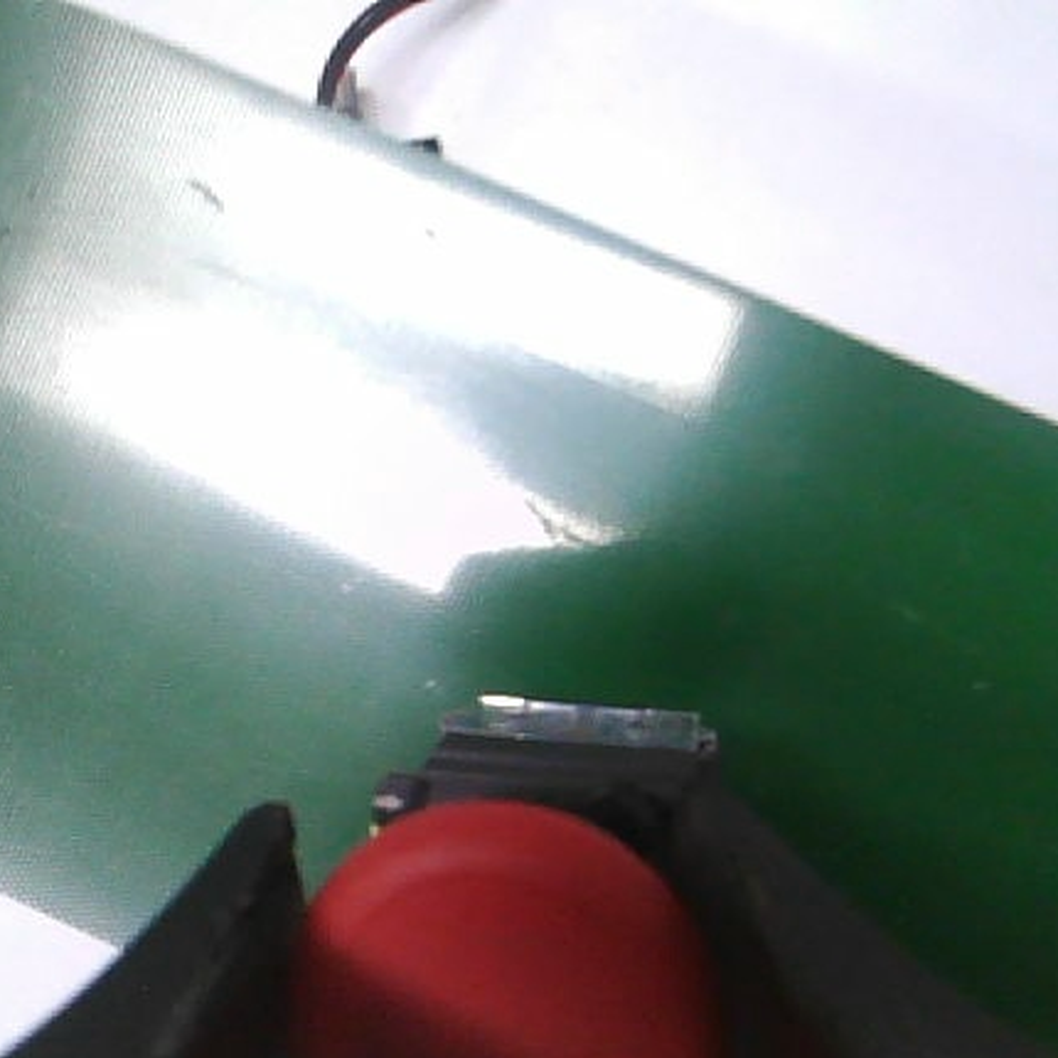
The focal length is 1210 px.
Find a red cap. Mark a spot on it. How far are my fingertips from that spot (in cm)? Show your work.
Where the fingertips would meet: pixel (507, 894), depth ≈ 11.7 cm
Red cap: pixel (510, 997), depth ≈ 9.3 cm
Ahead = object depth - fingertip depth = 9.3 - 11.7 = -2.4 cm
Right of the fingertips ≈ 0.0 cm
Down from the fingertips ≈ 0.1 cm
Straight-line distance = sqrt(ahead^2 + right^2 + down^2) = sqrt((-2.4)^2 + 0.0^2 + 0.1^2) = 2.4 cm
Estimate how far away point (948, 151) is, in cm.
27.7
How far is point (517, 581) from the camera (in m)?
0.213
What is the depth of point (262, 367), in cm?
21.6
